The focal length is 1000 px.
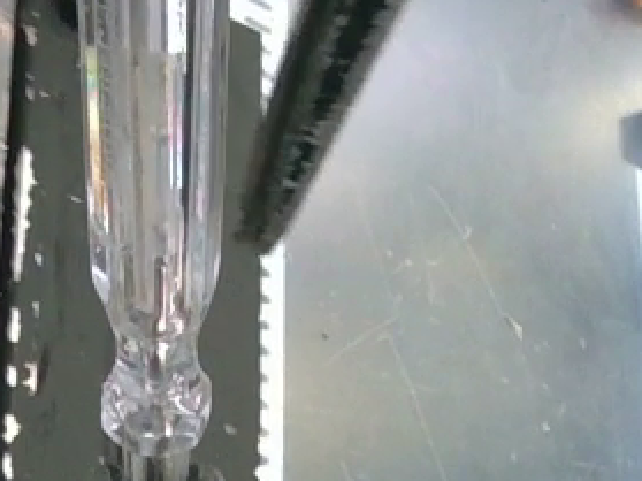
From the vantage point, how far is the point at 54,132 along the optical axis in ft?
1.13

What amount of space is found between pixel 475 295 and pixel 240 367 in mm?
177

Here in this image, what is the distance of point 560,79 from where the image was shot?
25.30 inches

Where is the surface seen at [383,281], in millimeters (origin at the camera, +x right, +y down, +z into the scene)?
(27, 20, 467)

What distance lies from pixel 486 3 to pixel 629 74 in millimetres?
173

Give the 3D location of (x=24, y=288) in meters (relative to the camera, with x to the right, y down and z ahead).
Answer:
(-0.099, 0.016, 0.321)

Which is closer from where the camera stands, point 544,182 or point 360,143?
point 360,143

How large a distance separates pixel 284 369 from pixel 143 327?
0.989 ft

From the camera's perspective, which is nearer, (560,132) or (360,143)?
(360,143)

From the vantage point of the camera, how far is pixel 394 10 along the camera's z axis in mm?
93

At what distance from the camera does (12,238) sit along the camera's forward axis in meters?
0.32

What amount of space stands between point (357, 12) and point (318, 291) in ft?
1.12

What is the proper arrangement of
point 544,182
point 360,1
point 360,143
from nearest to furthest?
point 360,1 < point 360,143 < point 544,182

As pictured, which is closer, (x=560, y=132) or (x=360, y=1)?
(x=360, y=1)

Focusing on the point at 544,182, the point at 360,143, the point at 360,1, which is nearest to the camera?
the point at 360,1

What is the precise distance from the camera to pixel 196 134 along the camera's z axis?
0.322ft

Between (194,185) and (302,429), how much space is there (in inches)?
12.47

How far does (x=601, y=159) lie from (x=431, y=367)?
9.63 inches

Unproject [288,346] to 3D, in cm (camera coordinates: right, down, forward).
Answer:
(-1.4, 4.4, 41.0)

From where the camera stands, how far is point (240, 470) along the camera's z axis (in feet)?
1.22

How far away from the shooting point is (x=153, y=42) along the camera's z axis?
0.09 metres

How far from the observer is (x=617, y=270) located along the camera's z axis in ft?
2.14

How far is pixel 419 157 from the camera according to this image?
20.14 inches
